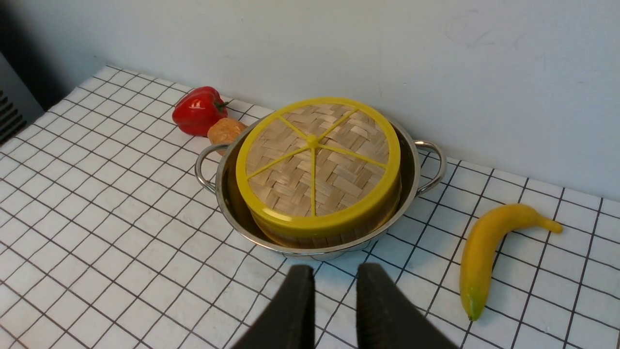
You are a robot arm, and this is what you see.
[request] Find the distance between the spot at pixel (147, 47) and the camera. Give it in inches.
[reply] About 33.6 inches.
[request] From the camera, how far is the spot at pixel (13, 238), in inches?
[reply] About 26.3 inches.
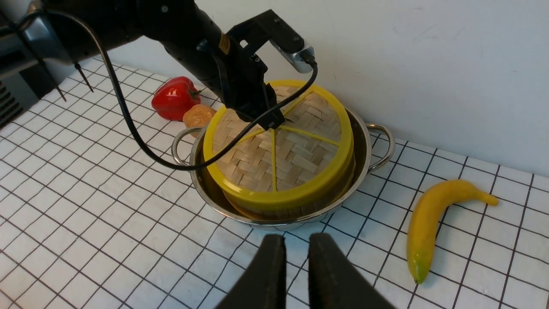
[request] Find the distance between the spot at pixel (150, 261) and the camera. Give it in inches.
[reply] About 22.5 inches.
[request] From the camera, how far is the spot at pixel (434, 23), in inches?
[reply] About 19.6 inches.
